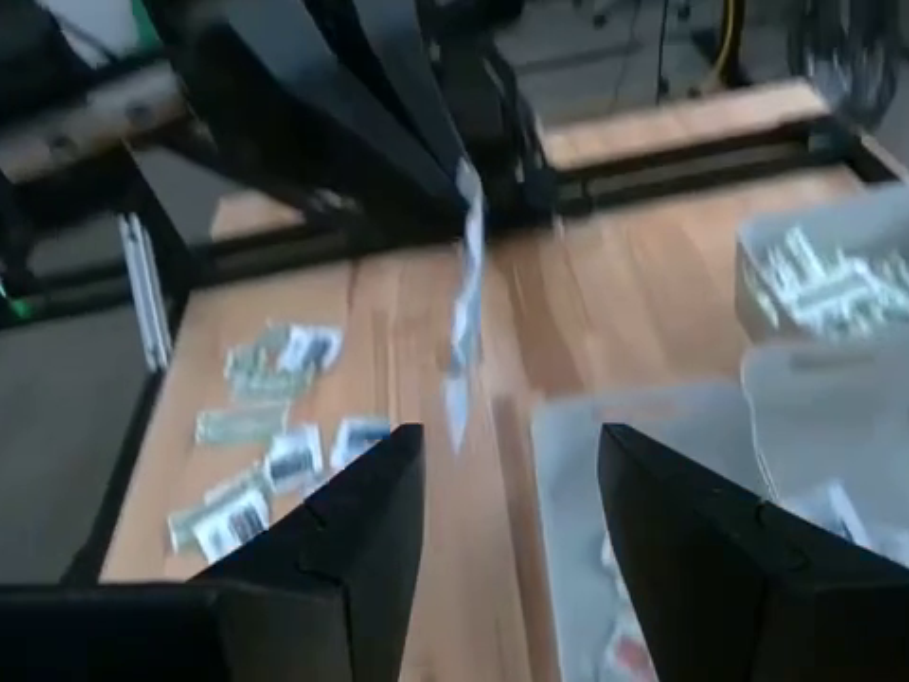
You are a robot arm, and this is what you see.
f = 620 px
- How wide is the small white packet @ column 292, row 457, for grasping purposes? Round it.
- roughly 5 centimetres
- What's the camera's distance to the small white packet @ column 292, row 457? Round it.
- roughly 50 centimetres
